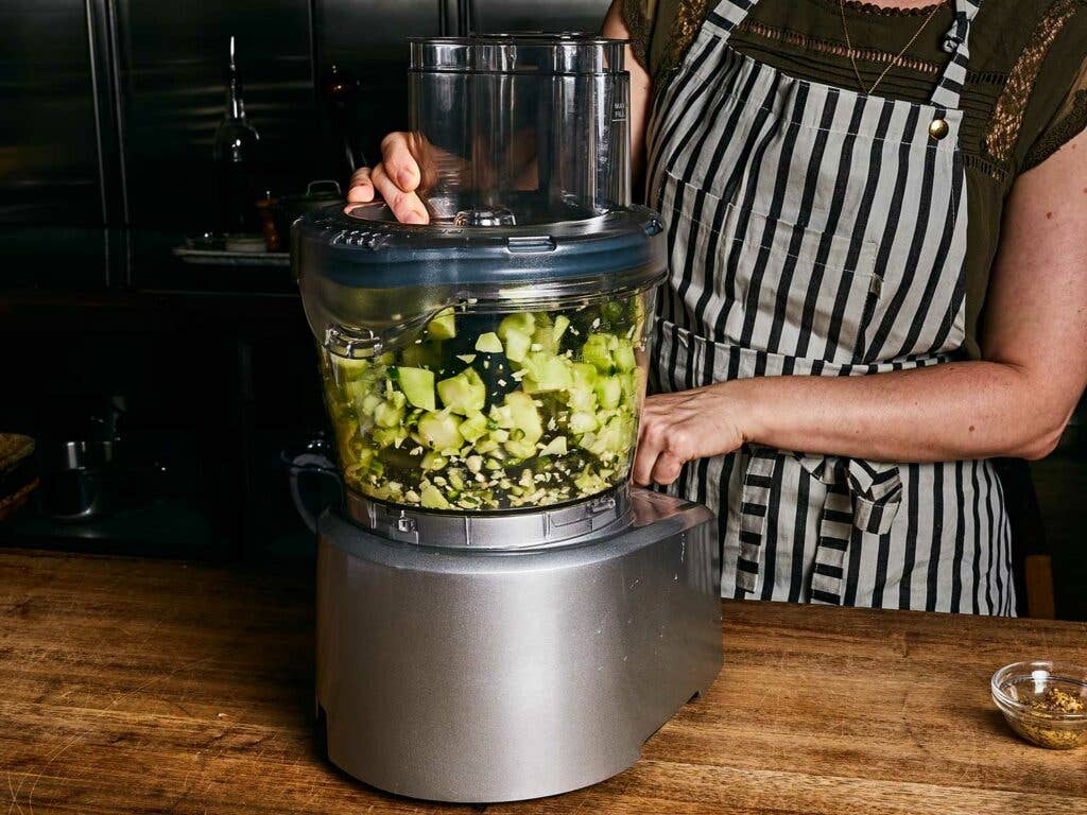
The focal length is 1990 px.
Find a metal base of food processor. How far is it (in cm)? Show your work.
Pixel: (513, 649)
Endpoints: (317, 692), (719, 607)
Size in the image = √((719 − 317)² + (692 − 607)²) = 411 px
Actual size ≈ 22.9 cm
Distance = focal length × actual size / size in the image = 1990 × 22.9 / 411 = 110.9 cm
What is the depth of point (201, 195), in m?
3.045
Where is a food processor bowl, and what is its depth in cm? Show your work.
Pixel: (494, 285)
Endpoints: (448, 510), (539, 35)
Size in the image = √((539 − 448)² + (510 − 35)²) = 484 px
Actual size ≈ 27.1 cm
Distance = focal length × actual size / size in the image = 1990 × 27.1 / 484 = 111.4 cm
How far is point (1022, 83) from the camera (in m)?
1.481
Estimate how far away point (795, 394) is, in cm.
146.1
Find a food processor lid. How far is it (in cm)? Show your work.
Pixel: (479, 252)
Endpoints: (292, 247), (665, 255)
Size in the image = √((665 − 292)² + (255 − 247)²) = 373 px
Actual size ≈ 20.1 cm
Distance = focal length × actual size / size in the image = 1990 × 20.1 / 373 = 107.2 cm
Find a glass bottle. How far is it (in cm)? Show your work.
Pixel: (236, 160)
Endpoints: (231, 36), (238, 231)
Size in the image = √((238 − 231)² + (231 − 36)²) = 195 px
Actual size ≈ 27.0 cm
Distance = focal length × actual size / size in the image = 1990 × 27.0 / 195 = 275.5 cm
